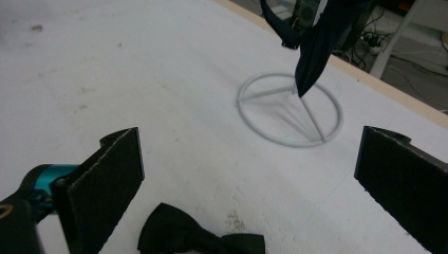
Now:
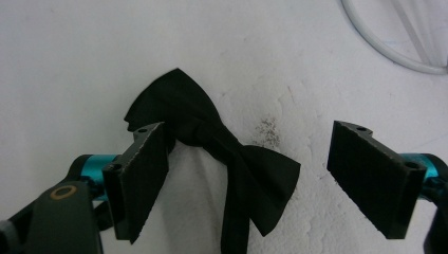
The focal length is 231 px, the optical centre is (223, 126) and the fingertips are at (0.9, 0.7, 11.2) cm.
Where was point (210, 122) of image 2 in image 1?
[194, 230]
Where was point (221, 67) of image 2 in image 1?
[189, 191]
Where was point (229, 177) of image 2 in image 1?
out of view
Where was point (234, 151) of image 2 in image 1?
[215, 243]
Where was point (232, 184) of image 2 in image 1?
out of view
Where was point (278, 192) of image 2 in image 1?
out of view
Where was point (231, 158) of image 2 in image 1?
[215, 248]
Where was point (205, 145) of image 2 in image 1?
[194, 247]
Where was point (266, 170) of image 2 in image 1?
[241, 248]
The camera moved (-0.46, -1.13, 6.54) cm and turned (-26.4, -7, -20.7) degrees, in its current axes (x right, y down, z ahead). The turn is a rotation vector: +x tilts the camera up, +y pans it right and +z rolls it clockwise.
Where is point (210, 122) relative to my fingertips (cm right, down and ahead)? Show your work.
Match in image 1: (194, 230)
Lens distortion: small
Corrected for the turn = (194, 230) rotated by (26.4, 7, 20.7) degrees = (210, 109)
Parallax in y = 109 - 122 = -13 px
Pixels from centre = 109 - 126 = -17 px
Depth = (focal length * move down - pixels from centre * move ahead) / parallax = (231 * (-1.13) - (-17) * 6.54) / (-13) = (-261.03 - (-111.18)) / (-13) = -149.85 / (-13) = 11.5 cm
Right of the camera = (x - centre x) * depth / focal length = (210 - 223) * 11.5 / 231 = -0.6 cm
Down from the camera = (y - centre y) * depth / focal length = (122 - 126) * 11.5 / 231 = -0.2 cm
Offset = (right, down, depth) - fingertips = (-0.6, -0.2, 11.5) - (0.9, 0.7, 11.2) = (-1.5, -0.9, 0.3) cm
Between the fingers? maybe
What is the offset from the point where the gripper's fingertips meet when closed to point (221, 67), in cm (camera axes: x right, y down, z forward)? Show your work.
Match in image 1: (189, 191)
Lens distortion: small
Corrected for the turn = (189, 191) rotated by (26.4, 7, 20.7) degrees = (216, 74)
Parallax in y = 74 - 67 = 7 px, too small to triangulate
Estimated depth ~ 14.6 cm
Right of the camera = (x - centre x) * depth / focal length = (221 - 223) * 14.6 / 231 = -0.1 cm
Down from the camera = (y - centre y) * depth / focal length = (67 - 126) * 14.6 / 231 = -3.7 cm
Offset = (right, down, depth) - fingertips = (-0.1, -3.7, 14.6) - (0.9, 0.7, 11.2) = (-1.0, -4.4, 3.4) cm
Between the fingers? no
